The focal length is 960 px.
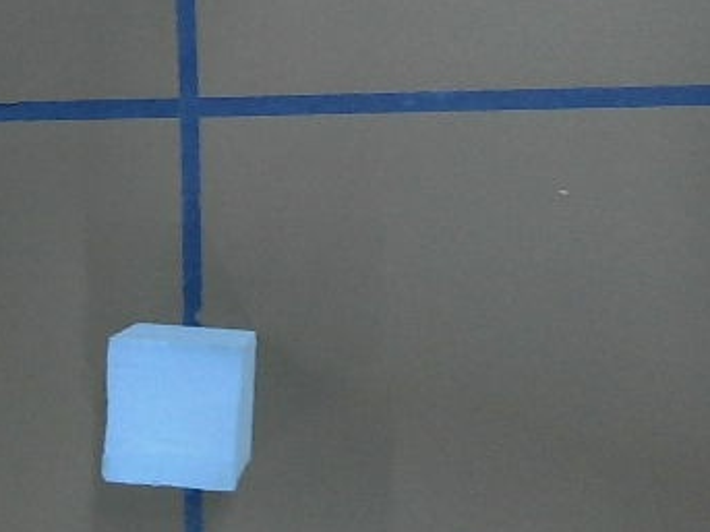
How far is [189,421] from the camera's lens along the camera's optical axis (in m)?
0.41

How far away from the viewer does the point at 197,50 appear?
0.47 metres

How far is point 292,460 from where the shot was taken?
481 millimetres

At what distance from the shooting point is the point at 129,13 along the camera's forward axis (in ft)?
1.55

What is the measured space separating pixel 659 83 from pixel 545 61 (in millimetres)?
55

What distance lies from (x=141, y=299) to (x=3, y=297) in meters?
0.07

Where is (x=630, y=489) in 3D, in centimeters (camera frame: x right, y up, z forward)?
(13.0, -10.6, 48.2)

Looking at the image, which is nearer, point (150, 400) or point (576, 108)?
point (150, 400)

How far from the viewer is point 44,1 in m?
0.47

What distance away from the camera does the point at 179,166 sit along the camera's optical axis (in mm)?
475

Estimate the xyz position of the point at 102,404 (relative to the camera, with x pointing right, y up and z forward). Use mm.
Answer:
(-128, -70, 480)

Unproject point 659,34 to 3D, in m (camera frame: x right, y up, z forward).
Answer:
(0.147, 0.113, 0.473)

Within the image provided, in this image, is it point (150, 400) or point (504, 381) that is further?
point (504, 381)

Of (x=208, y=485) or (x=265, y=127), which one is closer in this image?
(x=208, y=485)

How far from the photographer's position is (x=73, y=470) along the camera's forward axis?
48.2 cm

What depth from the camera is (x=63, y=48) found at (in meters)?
0.47

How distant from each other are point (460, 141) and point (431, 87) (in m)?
0.03

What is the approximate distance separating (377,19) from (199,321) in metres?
0.18

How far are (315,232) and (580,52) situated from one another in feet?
0.51

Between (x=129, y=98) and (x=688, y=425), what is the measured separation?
1.035ft

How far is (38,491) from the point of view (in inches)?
18.97
